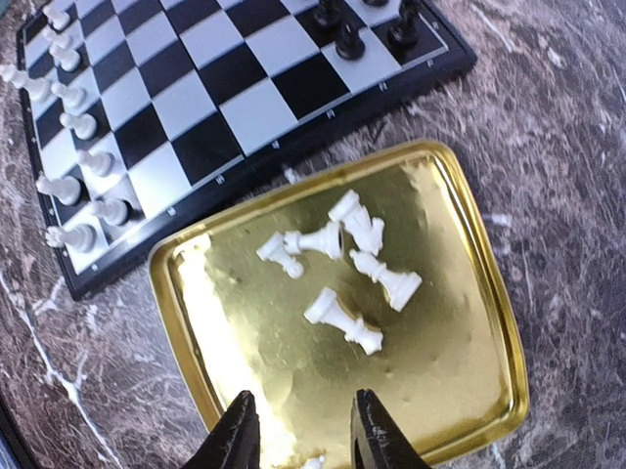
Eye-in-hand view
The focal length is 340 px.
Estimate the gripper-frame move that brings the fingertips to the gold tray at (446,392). Go 0.078 meters to the right, 0.061 meters down and 0.046 meters forward.
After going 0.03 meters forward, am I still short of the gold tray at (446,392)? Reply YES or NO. YES
